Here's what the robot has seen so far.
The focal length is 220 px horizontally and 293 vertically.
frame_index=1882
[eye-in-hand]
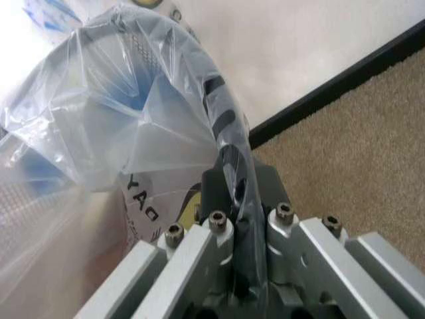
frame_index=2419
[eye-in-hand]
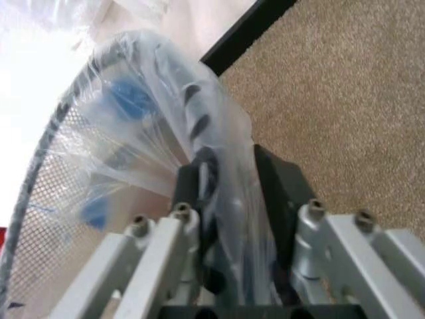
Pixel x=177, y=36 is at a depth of 14.7 inches.
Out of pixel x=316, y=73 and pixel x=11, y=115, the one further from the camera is pixel x=11, y=115.
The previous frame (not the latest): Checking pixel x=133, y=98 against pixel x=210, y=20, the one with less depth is pixel x=133, y=98.
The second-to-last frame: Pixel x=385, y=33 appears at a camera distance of 15.2 inches.
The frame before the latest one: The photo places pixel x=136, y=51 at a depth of 5.4 inches.
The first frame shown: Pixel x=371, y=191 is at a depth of 15.5 inches.
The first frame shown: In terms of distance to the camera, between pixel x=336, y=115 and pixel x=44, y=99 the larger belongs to pixel x=336, y=115.
